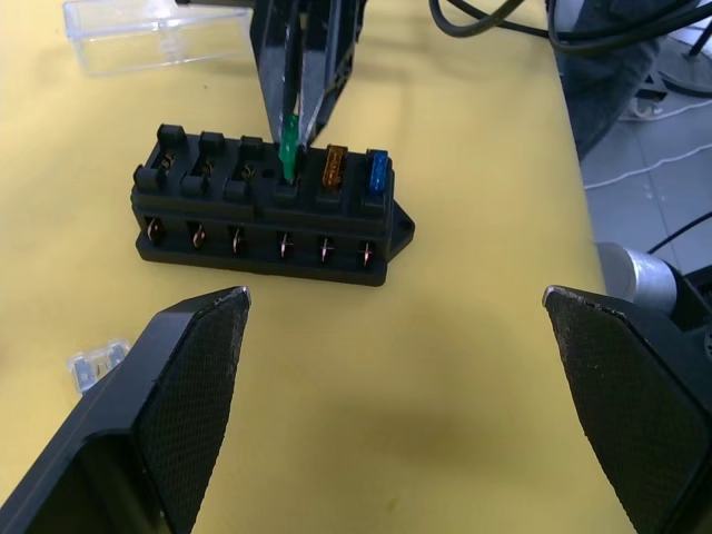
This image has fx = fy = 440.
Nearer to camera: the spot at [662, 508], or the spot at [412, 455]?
the spot at [662, 508]
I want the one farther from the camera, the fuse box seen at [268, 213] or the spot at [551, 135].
the spot at [551, 135]
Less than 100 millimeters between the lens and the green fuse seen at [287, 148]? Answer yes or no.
no
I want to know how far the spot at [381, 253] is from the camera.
roughly 159 millimeters
